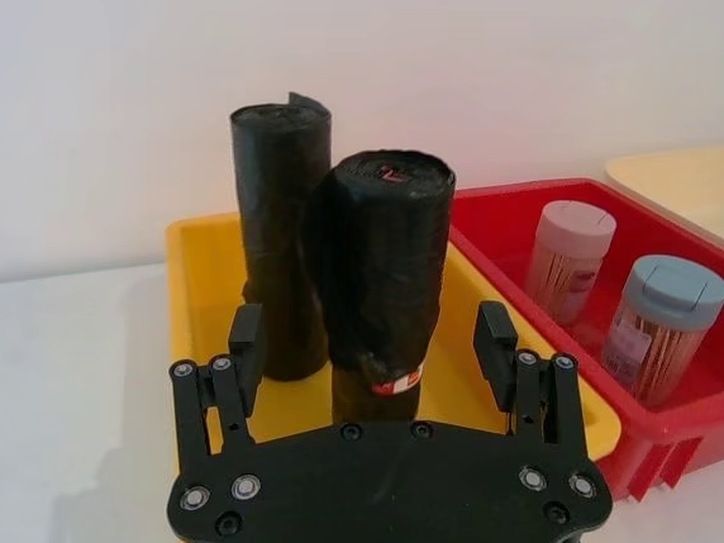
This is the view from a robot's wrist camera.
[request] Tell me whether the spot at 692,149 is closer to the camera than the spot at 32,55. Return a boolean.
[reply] false
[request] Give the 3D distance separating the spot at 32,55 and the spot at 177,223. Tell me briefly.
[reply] They're about 0.148 meters apart.
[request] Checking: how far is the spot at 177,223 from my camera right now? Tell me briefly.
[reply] The camera is 0.379 meters from the spot at 177,223.
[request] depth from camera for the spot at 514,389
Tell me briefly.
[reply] I'd estimate 0.153 meters.
